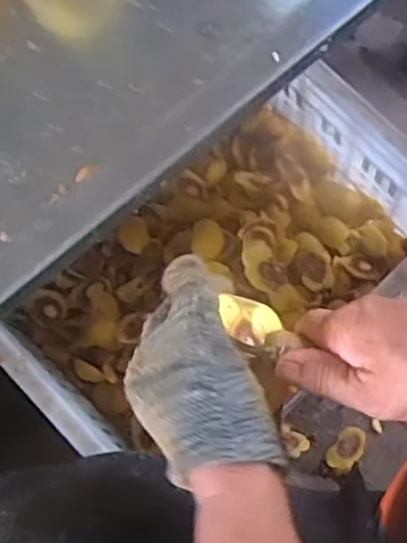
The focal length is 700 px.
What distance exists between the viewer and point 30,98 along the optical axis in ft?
1.551

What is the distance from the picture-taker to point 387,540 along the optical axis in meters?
0.363

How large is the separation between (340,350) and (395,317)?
0.032 metres

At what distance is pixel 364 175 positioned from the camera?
655 millimetres

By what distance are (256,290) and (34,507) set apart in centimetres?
26.9

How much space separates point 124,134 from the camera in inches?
17.90

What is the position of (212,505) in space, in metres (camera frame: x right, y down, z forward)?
(0.005, 0.107, 0.315)

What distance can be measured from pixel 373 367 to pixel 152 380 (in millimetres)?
107

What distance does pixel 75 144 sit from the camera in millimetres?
459

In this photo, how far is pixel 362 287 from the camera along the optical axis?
63.7cm

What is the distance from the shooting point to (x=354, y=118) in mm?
588

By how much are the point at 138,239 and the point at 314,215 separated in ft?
0.565

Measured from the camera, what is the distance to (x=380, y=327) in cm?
32.3

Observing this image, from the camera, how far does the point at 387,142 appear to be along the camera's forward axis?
57.6cm

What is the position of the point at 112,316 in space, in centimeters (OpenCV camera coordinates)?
(-8.2, 4.4, 66.5)

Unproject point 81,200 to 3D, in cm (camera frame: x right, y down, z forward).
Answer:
(-6.4, -3.7, 39.1)
